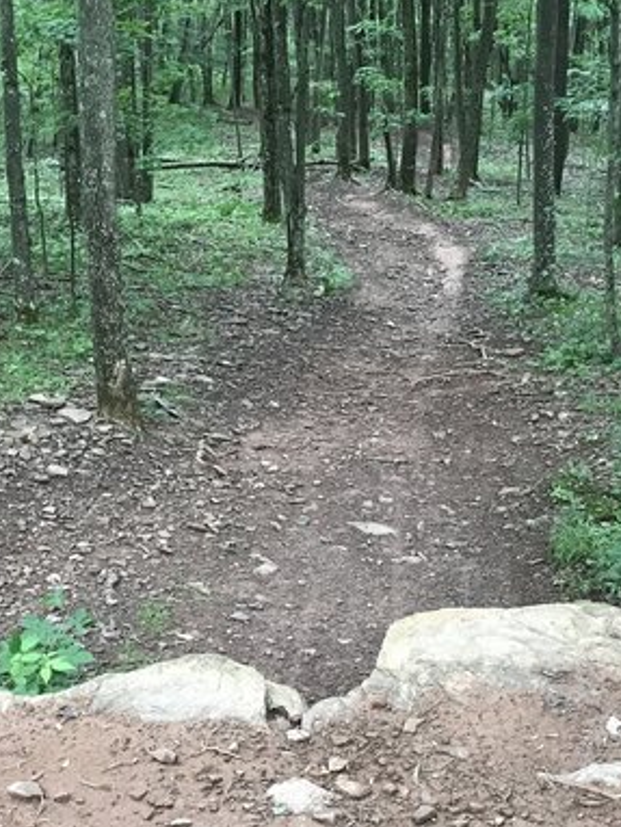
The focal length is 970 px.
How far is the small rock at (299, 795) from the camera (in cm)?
348.3
